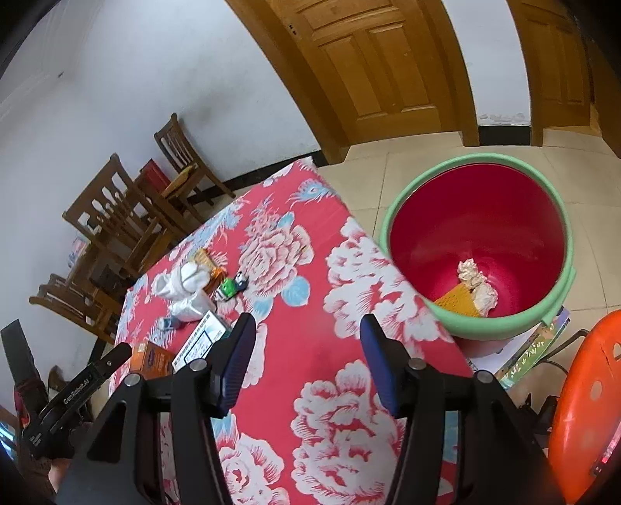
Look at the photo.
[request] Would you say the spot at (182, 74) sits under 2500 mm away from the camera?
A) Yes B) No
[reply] A
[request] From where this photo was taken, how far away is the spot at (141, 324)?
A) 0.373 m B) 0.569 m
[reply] A
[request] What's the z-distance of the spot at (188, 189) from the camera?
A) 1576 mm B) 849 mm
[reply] A
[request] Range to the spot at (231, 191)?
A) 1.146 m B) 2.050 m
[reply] B
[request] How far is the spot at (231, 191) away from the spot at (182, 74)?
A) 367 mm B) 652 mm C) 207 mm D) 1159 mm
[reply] D
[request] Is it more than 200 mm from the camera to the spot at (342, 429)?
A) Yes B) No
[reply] B
